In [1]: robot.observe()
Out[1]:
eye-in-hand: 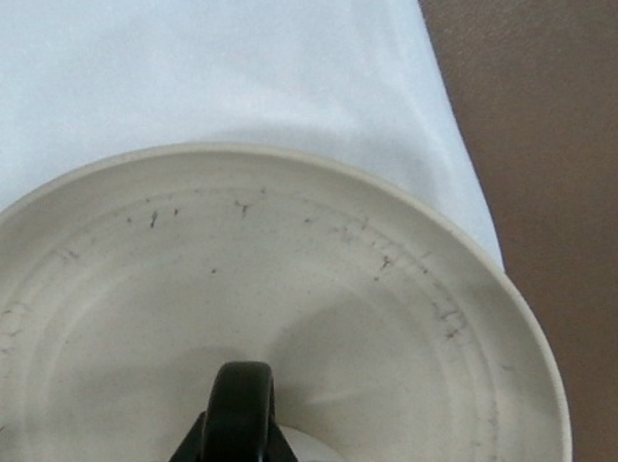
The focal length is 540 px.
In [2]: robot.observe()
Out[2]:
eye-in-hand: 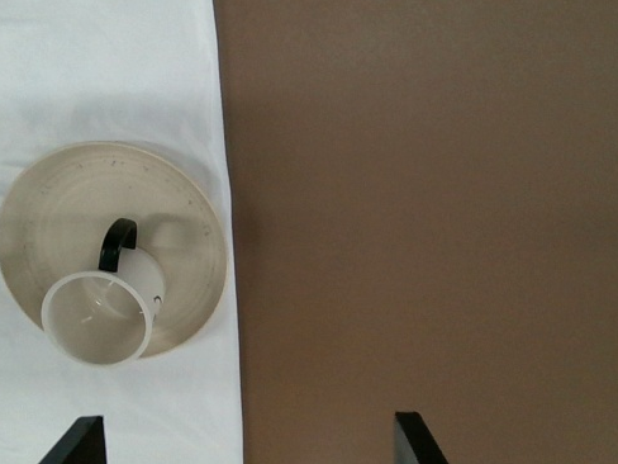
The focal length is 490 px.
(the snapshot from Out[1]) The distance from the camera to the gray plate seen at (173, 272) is 190 mm.
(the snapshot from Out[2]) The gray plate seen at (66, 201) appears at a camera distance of 472 mm.
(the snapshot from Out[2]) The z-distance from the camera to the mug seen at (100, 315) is 499 mm.
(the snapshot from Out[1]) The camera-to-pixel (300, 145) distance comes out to 184 mm.
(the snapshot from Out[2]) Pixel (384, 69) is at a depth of 460 mm.
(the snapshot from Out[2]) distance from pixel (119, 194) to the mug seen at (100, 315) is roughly 130 mm
